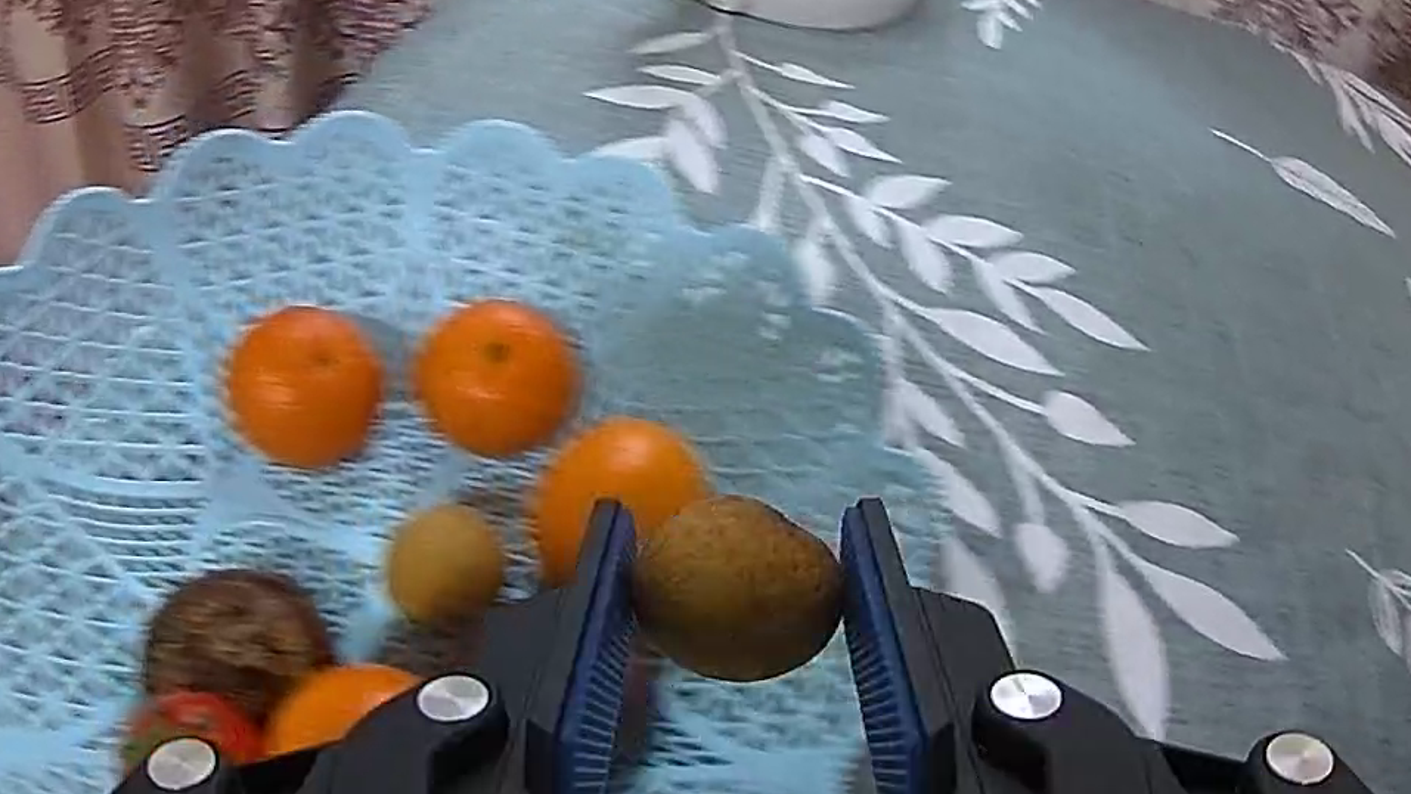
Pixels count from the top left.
### If a person described the small tan round fruit at pixel (737, 589) as being to the left of the orange at pixel (301, 377) here, did they make an error? Format: JSON
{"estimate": "yes"}

### Would the orange at pixel (301, 377) need a longer hook than the small tan round fruit at pixel (737, 589) to pull it in to the camera? Format: JSON
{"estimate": "yes"}

### If a laser dot intended for the orange at pixel (301, 377) fell on the small tan round fruit at pixel (737, 589), would the dot be off to the right or left of where it should be? Format: JSON
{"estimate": "right"}

### Starting a slow upward pan at the bottom of the picture, which would a viewer see before the other: the small tan round fruit at pixel (737, 589) or the orange at pixel (301, 377)? Format: JSON
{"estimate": "the small tan round fruit"}

### Cropping in from just one edge, from which edge, top or bottom, would the small tan round fruit at pixel (737, 589) survive longer than the orange at pixel (301, 377)? Format: JSON
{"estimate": "top"}

